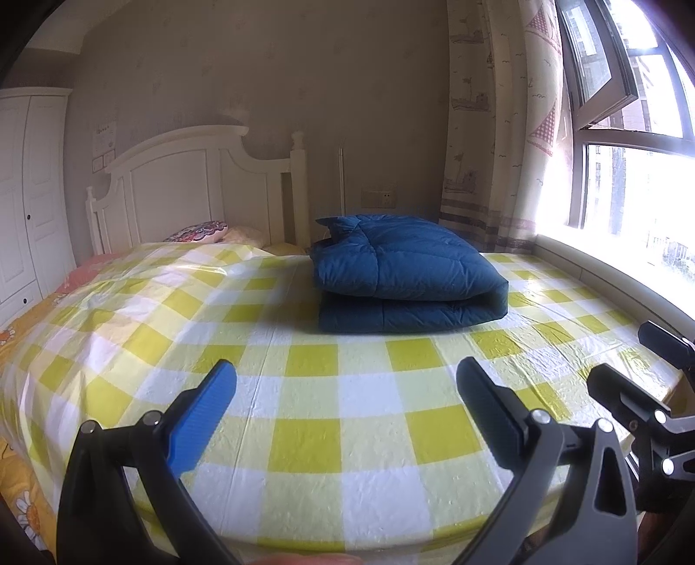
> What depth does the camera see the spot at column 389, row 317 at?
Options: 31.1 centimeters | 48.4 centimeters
31.1 centimeters
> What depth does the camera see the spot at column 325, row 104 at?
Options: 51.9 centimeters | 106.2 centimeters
106.2 centimeters
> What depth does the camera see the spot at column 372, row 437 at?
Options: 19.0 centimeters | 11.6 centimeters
19.0 centimeters
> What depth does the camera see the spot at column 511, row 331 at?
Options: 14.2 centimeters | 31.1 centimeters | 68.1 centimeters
31.1 centimeters
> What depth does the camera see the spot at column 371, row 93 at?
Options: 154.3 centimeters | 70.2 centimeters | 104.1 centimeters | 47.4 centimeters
104.1 centimeters
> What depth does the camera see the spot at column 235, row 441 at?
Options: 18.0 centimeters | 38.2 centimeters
18.0 centimeters
